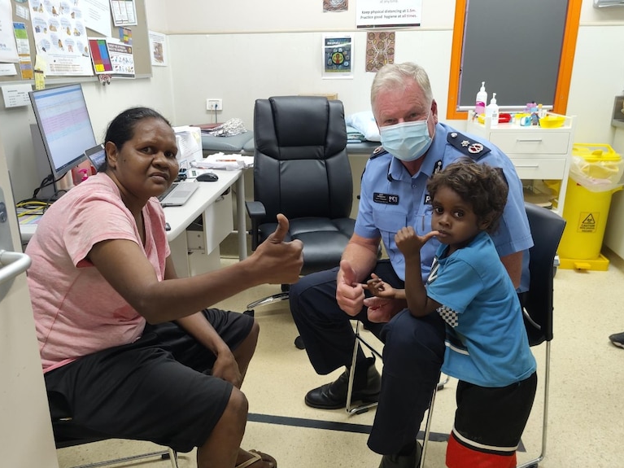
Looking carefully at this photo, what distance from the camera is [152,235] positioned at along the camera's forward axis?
1327 mm

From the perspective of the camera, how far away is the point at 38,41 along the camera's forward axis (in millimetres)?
2075

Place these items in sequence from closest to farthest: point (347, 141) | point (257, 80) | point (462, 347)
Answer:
point (462, 347) < point (347, 141) < point (257, 80)

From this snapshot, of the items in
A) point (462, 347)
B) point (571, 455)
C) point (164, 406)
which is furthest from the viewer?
point (571, 455)

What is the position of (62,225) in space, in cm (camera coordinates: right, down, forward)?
(-55, -2, 108)

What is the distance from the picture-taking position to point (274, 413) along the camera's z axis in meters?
1.88

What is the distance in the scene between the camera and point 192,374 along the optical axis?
1.14 m

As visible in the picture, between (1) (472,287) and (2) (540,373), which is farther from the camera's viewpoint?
(2) (540,373)

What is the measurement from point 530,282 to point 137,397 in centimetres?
112

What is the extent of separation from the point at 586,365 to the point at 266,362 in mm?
1407

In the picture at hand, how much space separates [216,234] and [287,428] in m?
1.16

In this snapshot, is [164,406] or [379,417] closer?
[164,406]

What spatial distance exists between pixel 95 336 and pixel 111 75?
77.3 inches

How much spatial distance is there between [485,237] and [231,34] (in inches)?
110

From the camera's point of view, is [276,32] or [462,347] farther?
[276,32]

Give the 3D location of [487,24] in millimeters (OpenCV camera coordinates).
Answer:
(1159, -1386, 3324)

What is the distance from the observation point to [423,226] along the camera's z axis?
1.59 metres

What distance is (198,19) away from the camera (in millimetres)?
3486

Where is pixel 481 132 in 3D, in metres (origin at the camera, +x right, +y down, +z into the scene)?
(1.05, -0.63, 3.13)

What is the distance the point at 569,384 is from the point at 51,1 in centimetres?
275

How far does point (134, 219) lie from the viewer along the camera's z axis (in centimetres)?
122

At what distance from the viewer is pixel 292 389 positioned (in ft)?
6.65

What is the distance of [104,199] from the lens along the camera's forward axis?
3.52ft
